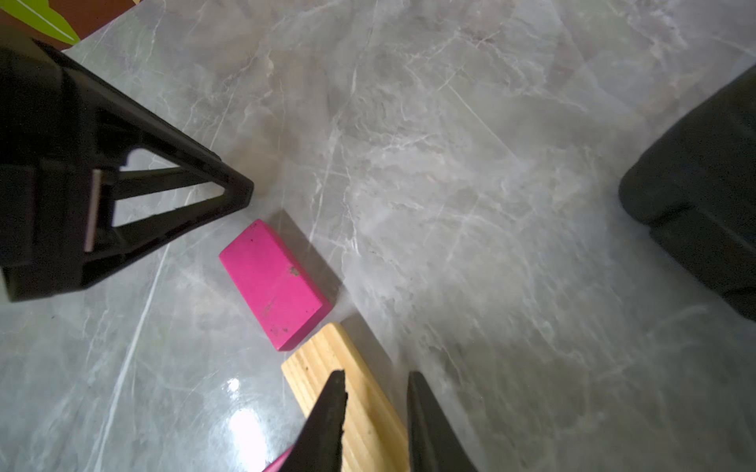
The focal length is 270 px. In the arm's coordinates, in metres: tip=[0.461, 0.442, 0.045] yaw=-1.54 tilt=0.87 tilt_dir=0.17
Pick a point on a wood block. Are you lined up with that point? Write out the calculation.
Wood block: at (323, 358)
Where the gripper would land if it went straight down: (386, 379)
Gap right in the image ≈ -0.026 m
Gap up in the image ≈ 0.008 m
Image right, in the arm's axes = (cos(yaw), sin(yaw)) = (cos(-1.54), sin(-1.54)) = (0.031, -1.000)
Image up, in the arm's axes = (-sin(yaw), cos(yaw)) = (1.000, 0.031)
Move = gap right × image right + gap up × image up = -0.026 × (0.031, -1.000) + 0.008 × (1.000, 0.031) = (0.007, 0.026) m
Target = tip + move = (0.461, 0.442) + (0.007, 0.026) = (0.468, 0.468) m
Length of the move = √(0.007² + 0.026²) = 0.027 m
Lined up (within 0.02 m)? 0.027 ≥ 0.02, so no
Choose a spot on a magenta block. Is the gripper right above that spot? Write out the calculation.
Magenta block: at (274, 284)
Where the gripper would land if it went straight down: (386, 379)
Gap right in the image ≈ -0.053 m
Gap up in the image ≈ 0.039 m
Image right, in the arm's axes = (cos(yaw), sin(yaw)) = (cos(-1.54), sin(-1.54)) = (0.031, -1.000)
Image up, in the arm's axes = (-sin(yaw), cos(yaw)) = (1.000, 0.031)
Move = gap right × image right + gap up × image up = -0.053 × (0.031, -1.000) + 0.039 × (1.000, 0.031) = (0.037, 0.054) m
Target = tip + move = (0.461, 0.442) + (0.037, 0.054) = (0.498, 0.496) m
Length of the move = √(0.037² + 0.054²) = 0.065 m
Lined up (within 0.02 m)? 0.065 ≥ 0.02, so no
